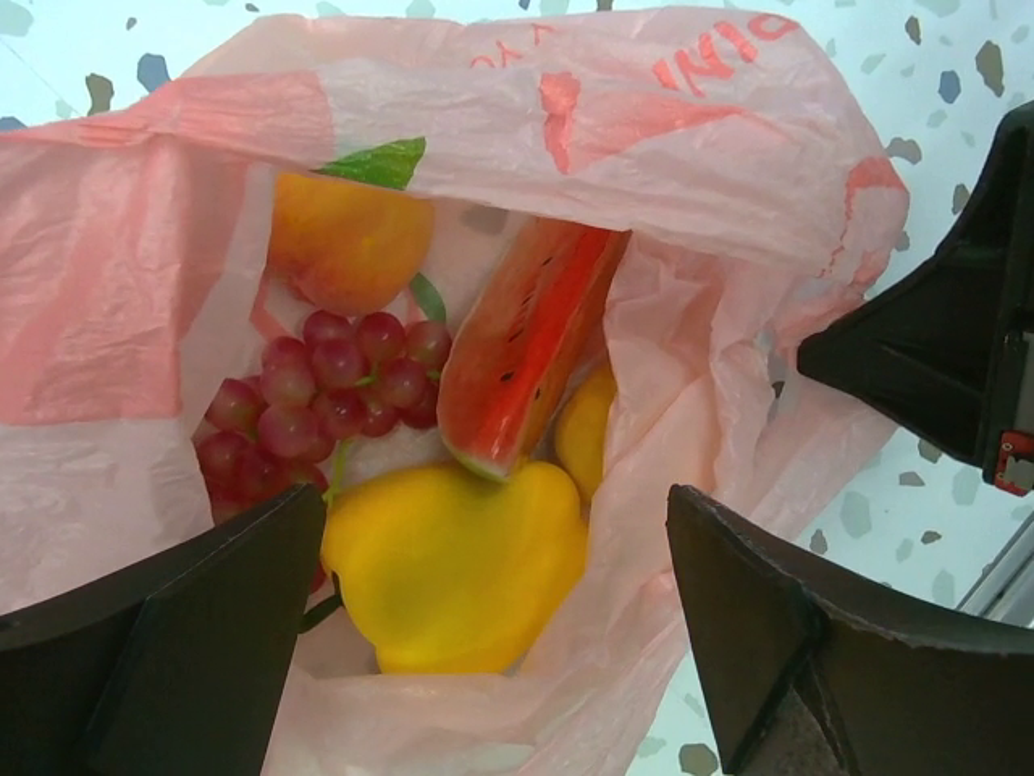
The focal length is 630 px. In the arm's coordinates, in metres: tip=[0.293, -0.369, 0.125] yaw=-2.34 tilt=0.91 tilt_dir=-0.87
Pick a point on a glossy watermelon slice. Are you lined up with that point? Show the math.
Glossy watermelon slice: at (524, 348)
Going straight down, the gripper lands at: (479, 480)
Gap right in the image ~ 0.013 m
Gap up in the image ~ 0.040 m
Image right, in the arm's axes = (cos(yaw), sin(yaw)) = (cos(-2.34), sin(-2.34)) = (-0.696, -0.718)
Image up, in the arm's axes = (-sin(yaw), cos(yaw)) = (0.718, -0.696)
Move = gap right * image right + gap up * image up = 0.013 * (-0.696, -0.718) + 0.040 * (0.718, -0.696) = (0.020, -0.037) m
Goal = tip + move = (0.293, -0.369) + (0.020, -0.037) = (0.313, -0.406) m
Length of the move = sqrt(0.020**2 + (-0.037)**2) = 0.042 m
Lined up (within 0.02 m)? 0.042 >= 0.02, so no
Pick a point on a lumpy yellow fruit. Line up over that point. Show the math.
Lumpy yellow fruit: at (461, 568)
Going straight down, the gripper lands at: (479, 480)
Gap right in the image ~ -0.005 m
Gap up in the image ~ -0.025 m
Image right, in the arm's axes = (cos(yaw), sin(yaw)) = (cos(-2.34), sin(-2.34)) = (-0.696, -0.718)
Image up, in the arm's axes = (-sin(yaw), cos(yaw)) = (0.718, -0.696)
Move = gap right * image right + gap up * image up = -0.005 * (-0.696, -0.718) + (-0.025) * (0.718, -0.696) = (-0.014, 0.021) m
Goal = tip + move = (0.293, -0.369) + (-0.014, 0.021) = (0.279, -0.348) m
Length of the move = sqrt((-0.014)**2 + 0.021**2) = 0.025 m
Lined up before moving (within 0.02 m)? 0.025 >= 0.02, so no
